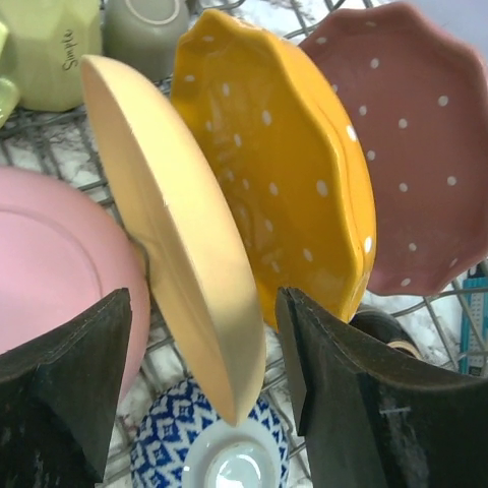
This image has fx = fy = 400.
<question>In the picture, is moving to the pale yellow mug seen at (31, 43) from the centre a move away from or towards the left edge?</question>
<answer>towards</answer>
<question>Is the pale yellow mug seen at (31, 43) inside a full-height crop that spans from the image's left edge to the gripper?</question>
<answer>yes</answer>
